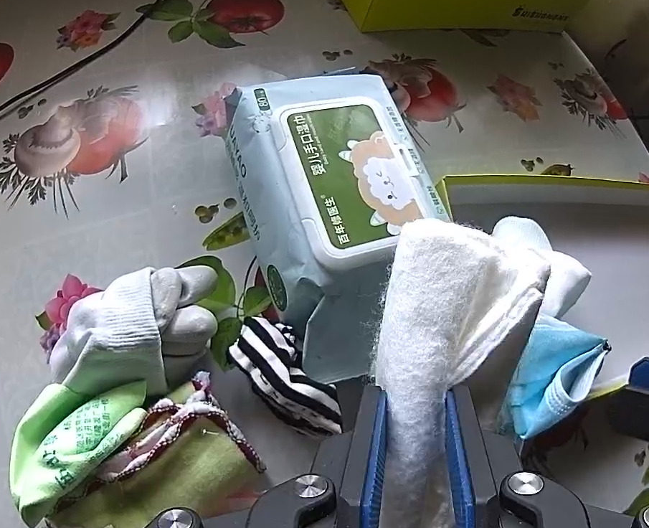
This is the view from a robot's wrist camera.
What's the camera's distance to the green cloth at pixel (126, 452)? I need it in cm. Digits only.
17.2
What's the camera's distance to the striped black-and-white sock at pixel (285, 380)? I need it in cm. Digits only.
18.6
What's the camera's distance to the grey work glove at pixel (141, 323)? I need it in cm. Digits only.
19.0
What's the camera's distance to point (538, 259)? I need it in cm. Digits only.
12.6
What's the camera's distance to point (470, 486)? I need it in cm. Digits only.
7.4
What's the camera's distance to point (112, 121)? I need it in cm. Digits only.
27.4
